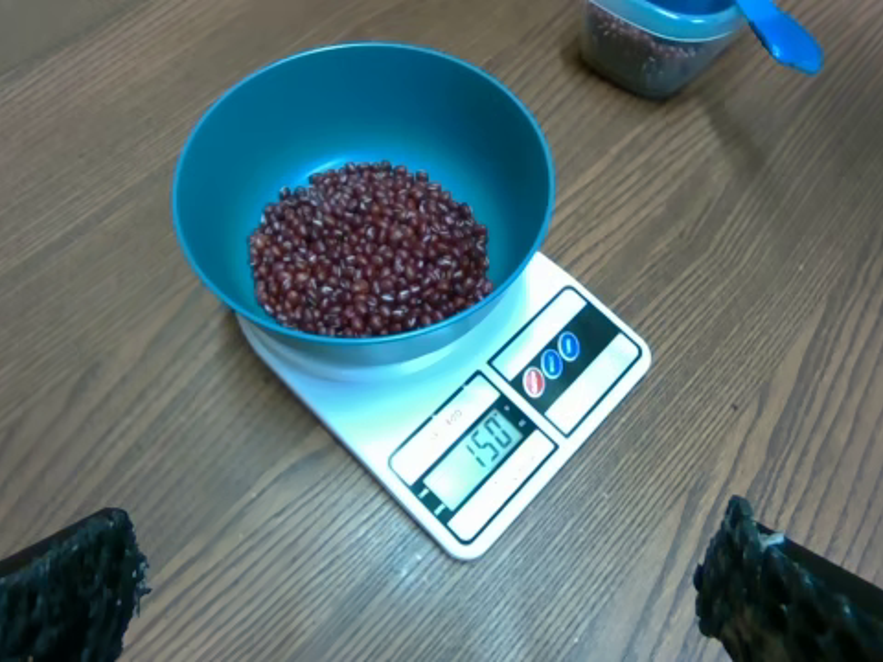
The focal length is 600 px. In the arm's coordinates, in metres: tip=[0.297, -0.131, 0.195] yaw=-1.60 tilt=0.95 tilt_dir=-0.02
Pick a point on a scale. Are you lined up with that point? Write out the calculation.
Scale: at (580, 359)
Spot straight below the gripper: (431, 614)
Offset right in the image: about 0.077 m
Offset up in the image: about 0.122 m
Image right, in the arm's axes = (cos(yaw), sin(yaw)) = (cos(-1.60), sin(-1.60)) = (-0.029, -1.000)
Image up, in the arm's axes = (-sin(yaw), cos(yaw)) = (1.000, -0.029)
Move = offset right * image right + offset up * image up = 0.077 * (-0.029, -1.000) + 0.122 * (1.000, -0.029) = (0.120, -0.081) m
Target = tip + move = (0.297, -0.131) + (0.120, -0.081) = (0.417, -0.212) m
Distance to move = sqrt(0.120^2 + (-0.081)^2) = 0.145 m
Lined up (within 0.02 m)? 0.145 >= 0.02, so no
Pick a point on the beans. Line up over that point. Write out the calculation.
Beans: at (370, 249)
Spot straight below the gripper: (431, 614)
Offset right in the image: about -0.032 m
Offset up in the image: about 0.161 m
Image right, in the arm's axes = (cos(yaw), sin(yaw)) = (cos(-1.60), sin(-1.60)) = (-0.029, -1.000)
Image up, in the arm's axes = (-sin(yaw), cos(yaw)) = (1.000, -0.029)
Move = offset right * image right + offset up * image up = -0.032 * (-0.029, -1.000) + 0.161 * (1.000, -0.029) = (0.162, 0.027) m
Target = tip + move = (0.297, -0.131) + (0.162, 0.027) = (0.459, -0.104) m
Distance to move = sqrt(0.162^2 + 0.027^2) = 0.164 m
Already lined up (within 0.02 m)? 0.164 >= 0.02, so no
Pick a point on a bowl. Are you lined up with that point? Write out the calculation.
Bowl: at (240, 166)
Spot straight below the gripper: (431, 614)
Offset right in the image: about -0.099 m
Offset up in the image: about 0.201 m
Image right, in the arm's axes = (cos(yaw), sin(yaw)) = (cos(-1.60), sin(-1.60)) = (-0.029, -1.000)
Image up, in the arm's axes = (-sin(yaw), cos(yaw)) = (1.000, -0.029)
Move = offset right * image right + offset up * image up = -0.099 * (-0.029, -1.000) + 0.201 * (1.000, -0.029) = (0.204, 0.093) m
Target = tip + move = (0.297, -0.131) + (0.204, 0.093) = (0.501, -0.038) m
Distance to move = sqrt(0.204^2 + 0.093^2) = 0.224 m
Lined up (within 0.02 m)? 0.224 >= 0.02, so no
